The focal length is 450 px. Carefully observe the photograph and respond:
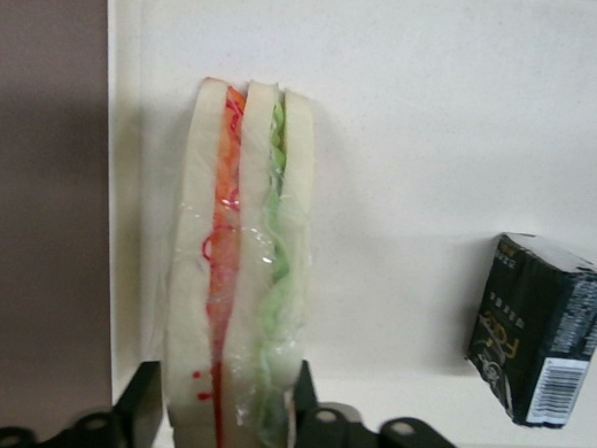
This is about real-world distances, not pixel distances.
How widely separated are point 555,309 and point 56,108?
0.743 ft

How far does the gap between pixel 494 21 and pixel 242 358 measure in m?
0.180

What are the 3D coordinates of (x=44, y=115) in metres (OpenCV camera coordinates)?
(-0.114, -0.049, 0.196)

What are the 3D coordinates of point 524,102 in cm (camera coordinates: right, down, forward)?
(10.5, -5.6, 21.1)

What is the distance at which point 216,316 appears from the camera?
13.1 cm

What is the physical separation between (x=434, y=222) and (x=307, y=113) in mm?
86

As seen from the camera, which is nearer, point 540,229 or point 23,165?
point 23,165

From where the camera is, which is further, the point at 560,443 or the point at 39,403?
the point at 560,443

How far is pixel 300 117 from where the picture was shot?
178 millimetres

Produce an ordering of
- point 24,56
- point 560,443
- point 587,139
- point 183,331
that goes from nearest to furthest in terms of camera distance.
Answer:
1. point 183,331
2. point 24,56
3. point 587,139
4. point 560,443

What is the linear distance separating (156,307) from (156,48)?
12.0 cm

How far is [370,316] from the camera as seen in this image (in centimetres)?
23.3

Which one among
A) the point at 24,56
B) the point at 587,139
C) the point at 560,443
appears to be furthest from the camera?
the point at 560,443

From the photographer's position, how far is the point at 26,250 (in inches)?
8.31

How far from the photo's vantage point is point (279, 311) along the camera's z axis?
0.133m

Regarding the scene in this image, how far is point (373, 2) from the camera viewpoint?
0.195 m

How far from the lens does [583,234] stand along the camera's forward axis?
0.756 feet

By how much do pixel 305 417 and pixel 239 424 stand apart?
0.023 m

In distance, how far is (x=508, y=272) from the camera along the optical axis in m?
0.206

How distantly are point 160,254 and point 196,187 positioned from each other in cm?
8.7

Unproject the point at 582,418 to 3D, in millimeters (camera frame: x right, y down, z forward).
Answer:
(165, 113, 261)

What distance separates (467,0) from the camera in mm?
198

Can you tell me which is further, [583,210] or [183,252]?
[583,210]
